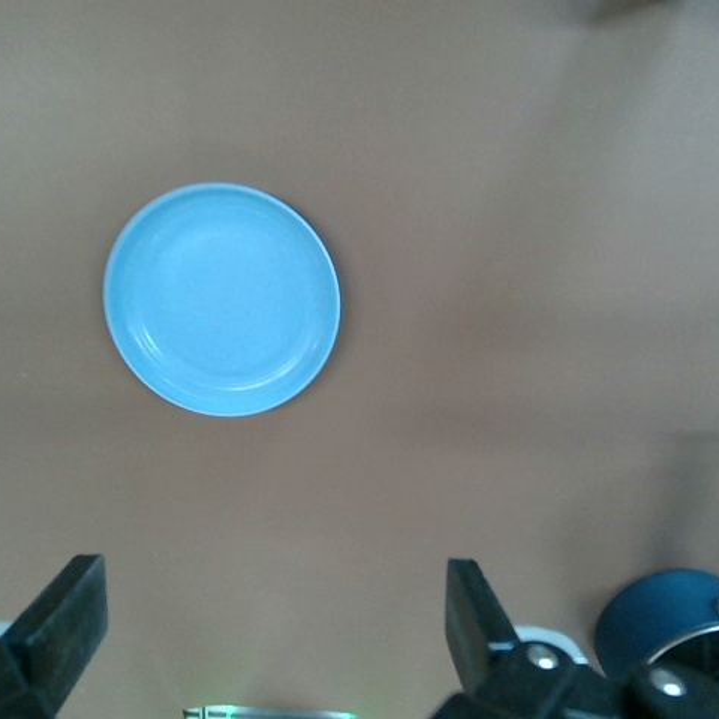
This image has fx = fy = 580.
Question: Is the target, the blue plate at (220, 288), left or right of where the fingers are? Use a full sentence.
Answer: To line up with the blue plate, the gripper must shift left.

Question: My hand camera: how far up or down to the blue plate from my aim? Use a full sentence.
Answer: From the hand camera's perspective, the blue plate is offset from the gripper centerline by 0.083 m up.

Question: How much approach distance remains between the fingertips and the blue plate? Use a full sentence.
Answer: The forward offset of the blue plate from the gripper's fingertips along the tool axis is 0.352 m.

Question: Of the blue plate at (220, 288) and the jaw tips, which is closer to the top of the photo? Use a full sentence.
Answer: The blue plate at (220, 288) is nearer the top of the photo than the jaw tips.

